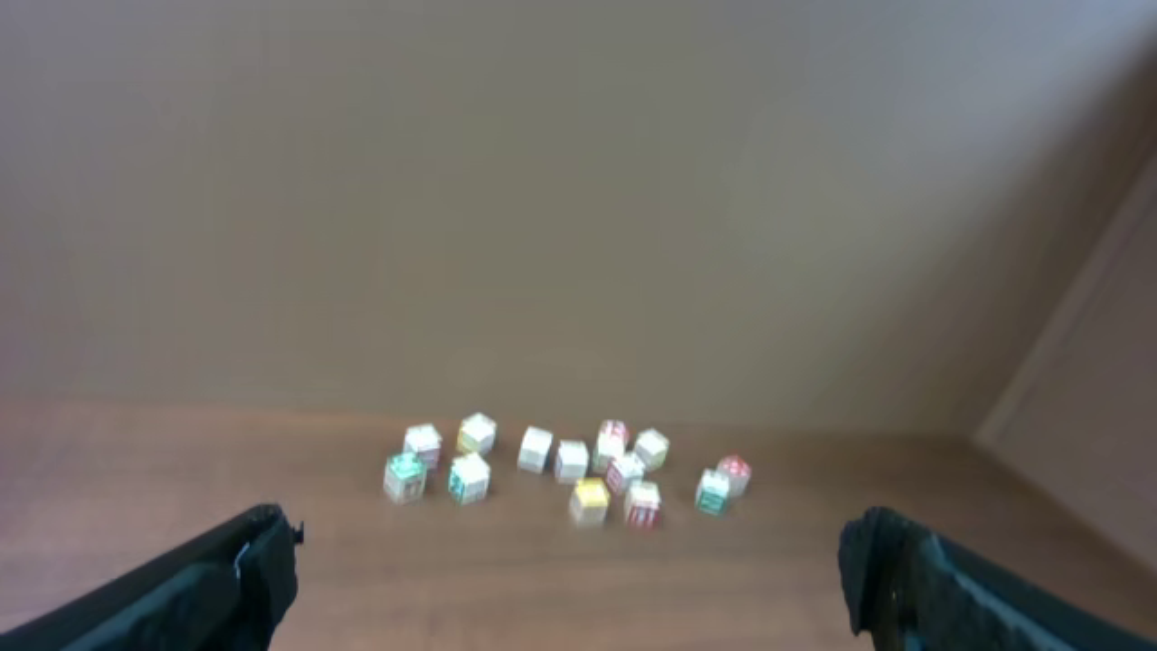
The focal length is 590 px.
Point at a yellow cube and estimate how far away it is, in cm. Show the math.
Position in the image: (592, 501)
Endpoints: (590, 478), (590, 527)
Size in the image = 527 - 478 = 49 px
Physical size ~ 5.0 cm
Distance from the camera = focal length * physical size / size in the image = 590 * 5.0 / 49 = 60.2 cm
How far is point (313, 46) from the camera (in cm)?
50.4
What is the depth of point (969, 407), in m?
0.989
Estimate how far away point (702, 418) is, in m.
0.835
